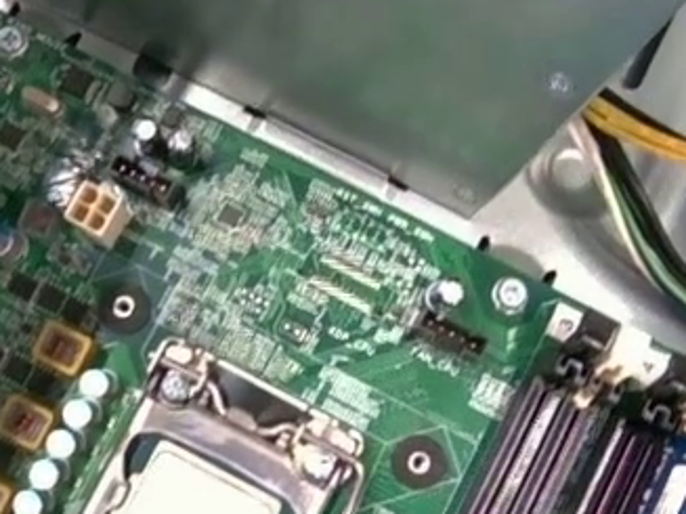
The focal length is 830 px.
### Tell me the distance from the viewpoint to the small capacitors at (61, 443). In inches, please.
Around 6.8 in.

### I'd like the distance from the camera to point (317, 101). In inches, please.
Around 7.3 in.

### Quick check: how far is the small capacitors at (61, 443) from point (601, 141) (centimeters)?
Around 13.6 cm.

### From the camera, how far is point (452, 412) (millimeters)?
Around 190 mm.

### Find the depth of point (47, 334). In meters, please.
Around 0.178 m.

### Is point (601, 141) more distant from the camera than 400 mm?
Nope.

